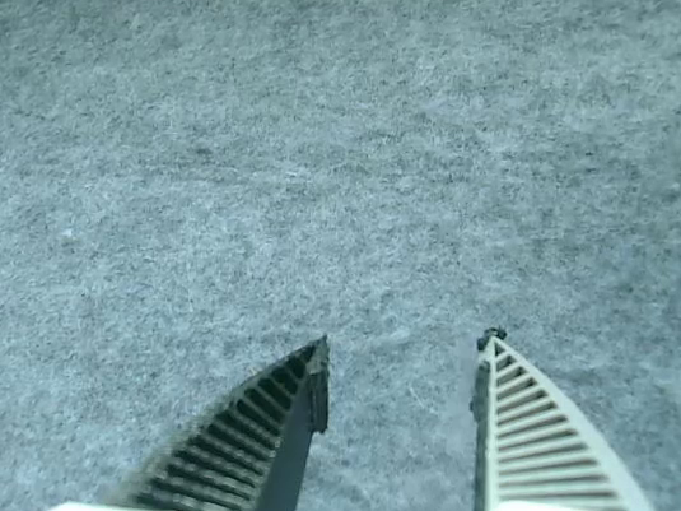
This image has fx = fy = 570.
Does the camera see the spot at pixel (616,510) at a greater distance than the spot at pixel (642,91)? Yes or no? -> No.
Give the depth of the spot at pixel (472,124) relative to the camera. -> About 199 mm.
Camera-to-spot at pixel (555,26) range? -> About 209 mm.
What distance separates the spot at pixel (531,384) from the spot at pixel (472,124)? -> About 119 mm.
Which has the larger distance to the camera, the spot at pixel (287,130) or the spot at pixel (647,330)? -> The spot at pixel (287,130).
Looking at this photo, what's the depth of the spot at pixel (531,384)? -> About 102 mm.
